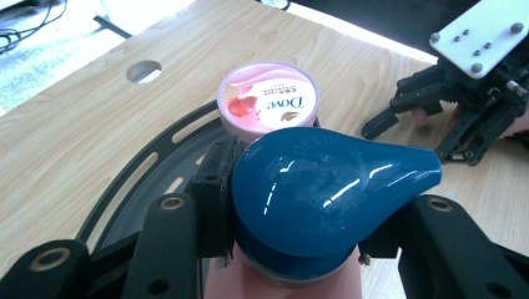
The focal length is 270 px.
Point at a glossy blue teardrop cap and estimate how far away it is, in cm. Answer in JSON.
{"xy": [325, 187], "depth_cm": 7.2}
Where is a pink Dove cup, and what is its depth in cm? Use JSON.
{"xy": [268, 104], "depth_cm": 24.9}
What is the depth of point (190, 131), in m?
0.314
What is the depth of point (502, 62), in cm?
20.5
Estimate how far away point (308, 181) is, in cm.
7.3
